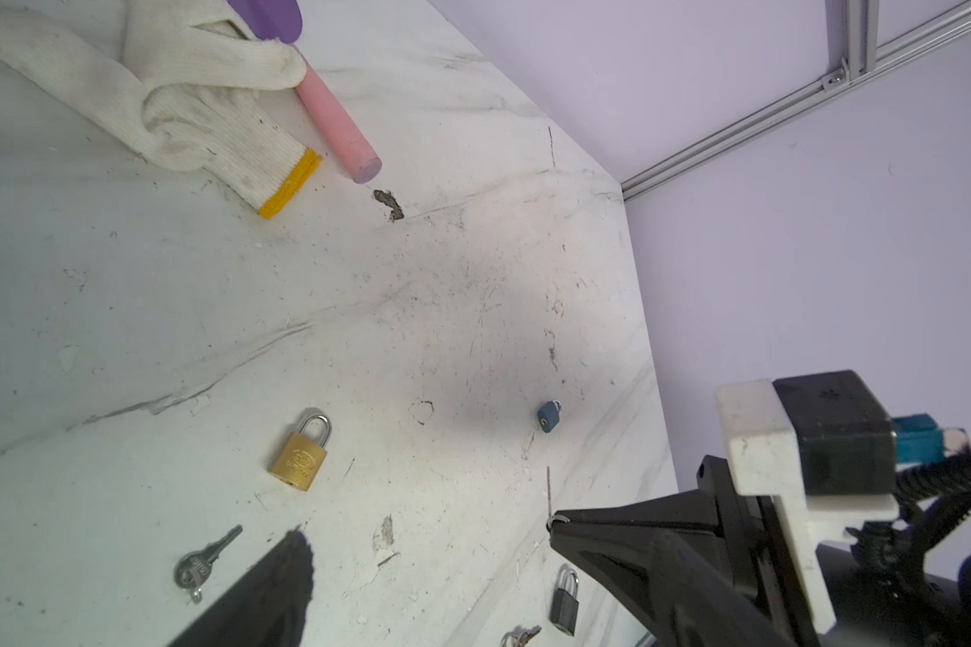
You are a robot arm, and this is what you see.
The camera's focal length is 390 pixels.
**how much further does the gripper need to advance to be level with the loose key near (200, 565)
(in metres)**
0.067 metres

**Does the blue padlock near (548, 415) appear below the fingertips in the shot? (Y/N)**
N

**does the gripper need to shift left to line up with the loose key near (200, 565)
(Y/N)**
Y

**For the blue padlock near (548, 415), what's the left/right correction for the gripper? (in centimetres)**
right: 7.2 centimetres

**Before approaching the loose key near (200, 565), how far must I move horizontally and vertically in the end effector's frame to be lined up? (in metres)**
left: 0.142 metres; down: 0.098 metres

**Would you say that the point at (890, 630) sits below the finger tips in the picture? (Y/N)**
Y

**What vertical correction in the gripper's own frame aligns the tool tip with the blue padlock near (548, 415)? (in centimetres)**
down: 18.1 centimetres

